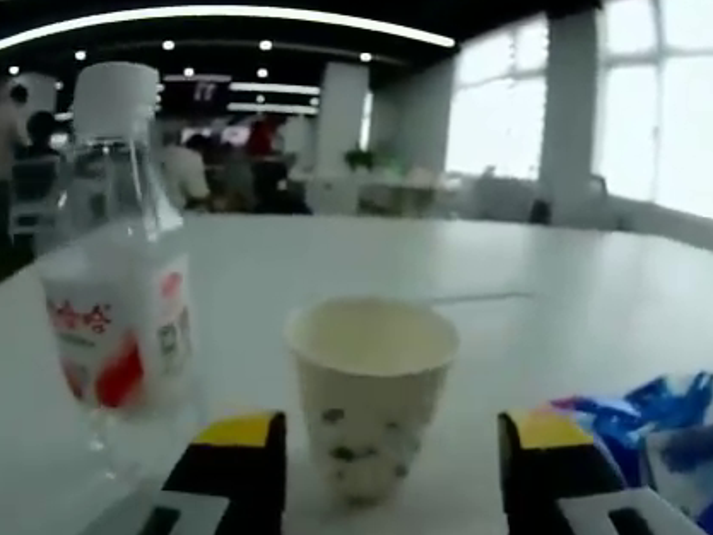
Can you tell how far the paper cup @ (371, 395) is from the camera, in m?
Its depth is about 0.119 metres.
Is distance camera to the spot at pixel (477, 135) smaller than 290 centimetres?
No
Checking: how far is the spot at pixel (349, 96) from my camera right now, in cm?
Somewhere near 526.2 centimetres.
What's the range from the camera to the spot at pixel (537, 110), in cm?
296.5 centimetres.
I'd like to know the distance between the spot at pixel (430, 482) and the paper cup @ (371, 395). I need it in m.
It comes to 0.078 metres.
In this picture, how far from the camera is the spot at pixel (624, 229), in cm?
The camera is 217.3 centimetres from the spot at pixel (624, 229).
